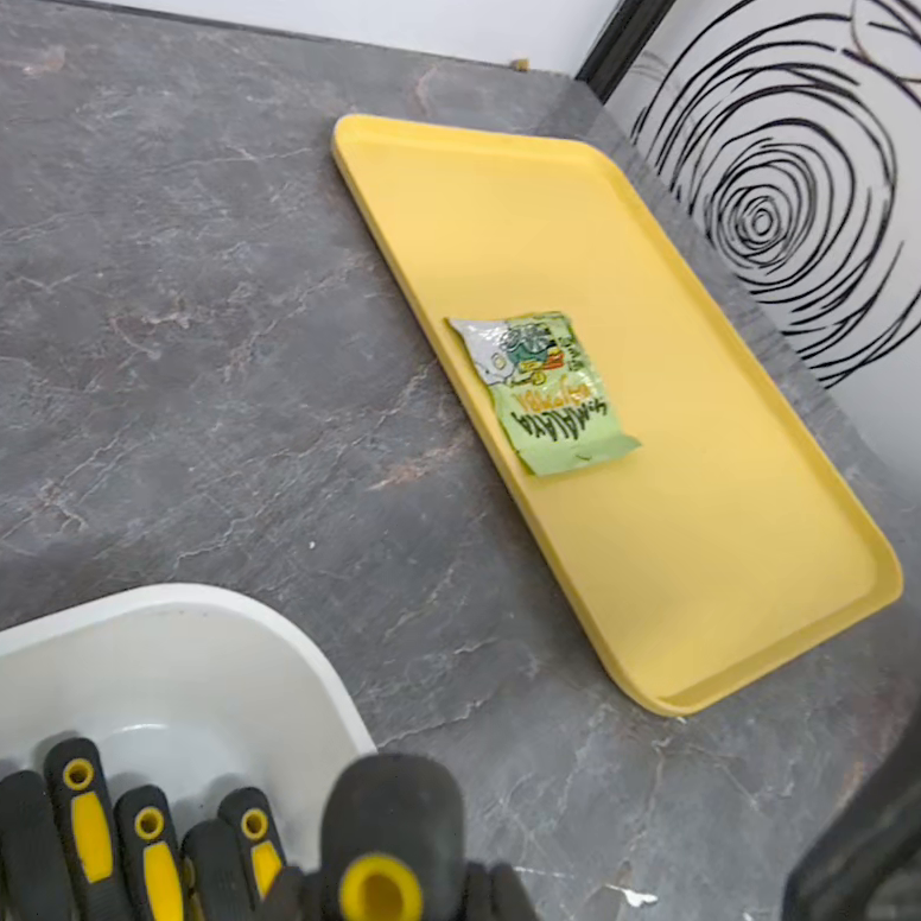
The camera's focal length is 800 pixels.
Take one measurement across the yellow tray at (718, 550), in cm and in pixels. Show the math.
Actual span ≈ 37.9 cm
Opposite edges: (479, 131), (780, 664)
Apparent span = sqrt((780 - 479)^2 + (664 - 131)^2) = 612 px
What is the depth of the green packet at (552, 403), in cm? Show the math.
Actual span ≈ 9.0 cm
Opposite edges: (505, 320), (587, 465)
Apparent span = sqrt((587 - 505)^2 + (465 - 320)^2) = 167 px
Depth = focal length * actual span / apparent span = 800 * 9.0 / 167 = 43.1 cm
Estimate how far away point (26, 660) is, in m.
0.218
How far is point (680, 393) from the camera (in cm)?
51.1
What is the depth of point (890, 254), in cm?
63.2
